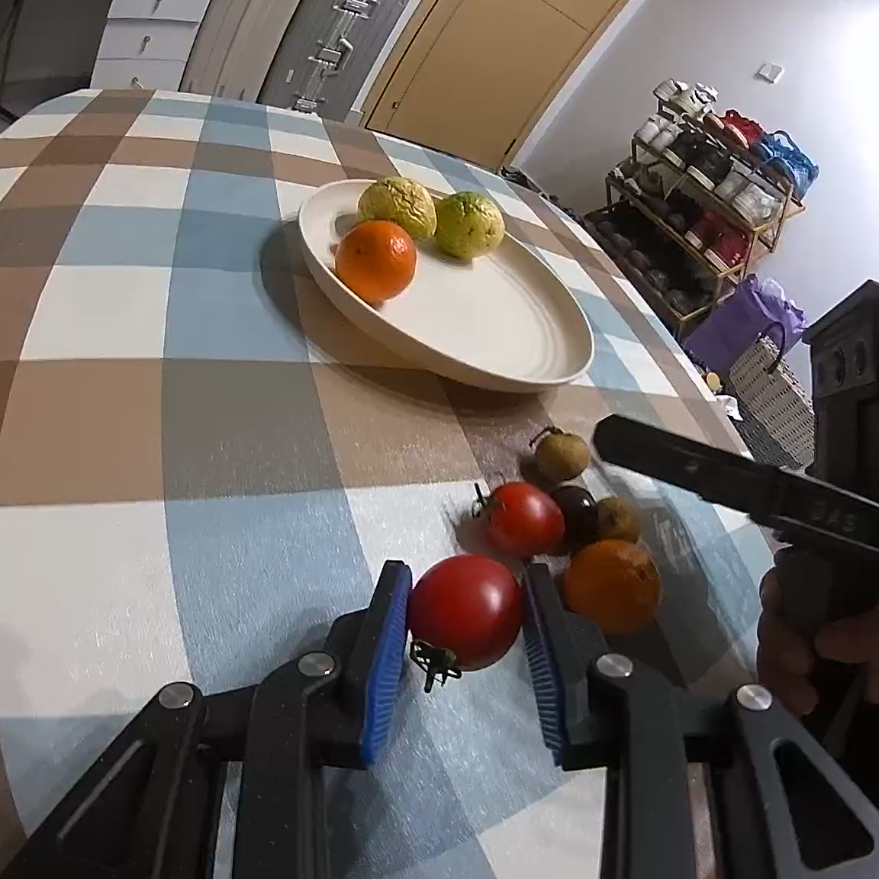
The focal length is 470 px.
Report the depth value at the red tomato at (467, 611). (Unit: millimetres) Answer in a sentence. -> The red tomato at (467, 611) appears at a camera distance of 109 millimetres.
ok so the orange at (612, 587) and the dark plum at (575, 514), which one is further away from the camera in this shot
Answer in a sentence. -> Between the orange at (612, 587) and the dark plum at (575, 514), the greater distance from the camera belongs to the dark plum.
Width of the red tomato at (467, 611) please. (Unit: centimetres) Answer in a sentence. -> The red tomato at (467, 611) is roughly 2.9 centimetres across.
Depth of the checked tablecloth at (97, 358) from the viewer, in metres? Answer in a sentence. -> In this image, the depth of the checked tablecloth at (97, 358) is roughly 0.138 metres.
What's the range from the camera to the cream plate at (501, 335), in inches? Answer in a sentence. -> From the viewpoint of this photo, the cream plate at (501, 335) is 11.2 inches away.
